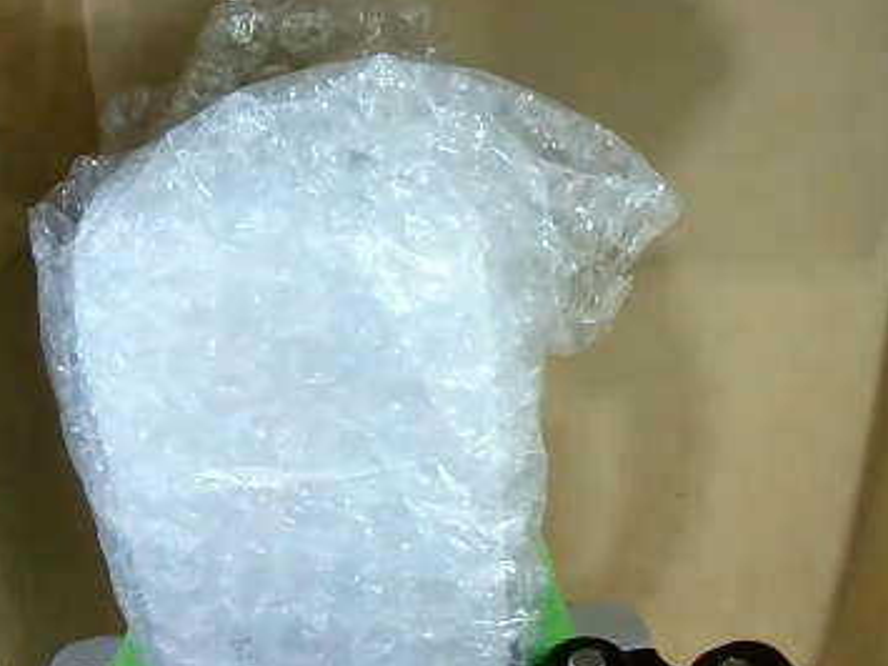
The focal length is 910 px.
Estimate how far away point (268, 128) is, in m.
0.092
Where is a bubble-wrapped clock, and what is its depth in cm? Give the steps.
Pixel: (308, 466)
Edge pixels: (56, 382), (542, 528)
Size in the image = √((542 - 56)² + (528 - 382)²) = 507 px
Actual size ≈ 5.8 cm
Depth = focal length × actual size / size in the image = 910 × 5.8 / 507 = 10.4 cm
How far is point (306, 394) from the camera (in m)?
0.094
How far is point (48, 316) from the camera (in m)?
0.097
